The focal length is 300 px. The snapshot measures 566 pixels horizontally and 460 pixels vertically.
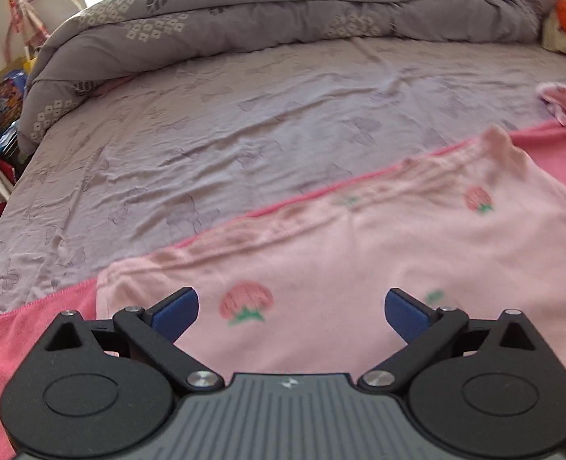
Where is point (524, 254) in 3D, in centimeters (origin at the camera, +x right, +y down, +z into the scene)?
(18.1, 2.0, 17.1)

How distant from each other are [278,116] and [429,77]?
0.920 feet

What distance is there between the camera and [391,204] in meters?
0.222

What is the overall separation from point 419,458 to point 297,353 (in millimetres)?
123

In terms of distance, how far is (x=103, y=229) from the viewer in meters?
0.280

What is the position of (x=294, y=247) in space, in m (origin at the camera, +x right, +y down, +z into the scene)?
(0.008, 0.012, 0.207)

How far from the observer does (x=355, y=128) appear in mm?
330

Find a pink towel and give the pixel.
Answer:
(18,337)

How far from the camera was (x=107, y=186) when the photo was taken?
0.330 m

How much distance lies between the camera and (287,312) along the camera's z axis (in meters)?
0.176

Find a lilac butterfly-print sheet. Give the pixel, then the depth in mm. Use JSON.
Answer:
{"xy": [251, 120], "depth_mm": 369}

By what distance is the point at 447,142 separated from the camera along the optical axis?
297 millimetres

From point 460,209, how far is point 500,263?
5.8cm

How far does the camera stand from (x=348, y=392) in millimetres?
59

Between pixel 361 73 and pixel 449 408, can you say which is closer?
pixel 449 408

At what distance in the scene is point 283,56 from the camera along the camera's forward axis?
20.92 inches

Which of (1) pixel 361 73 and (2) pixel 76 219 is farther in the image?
(1) pixel 361 73

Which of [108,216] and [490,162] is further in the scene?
[108,216]

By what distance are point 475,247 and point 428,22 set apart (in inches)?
26.24
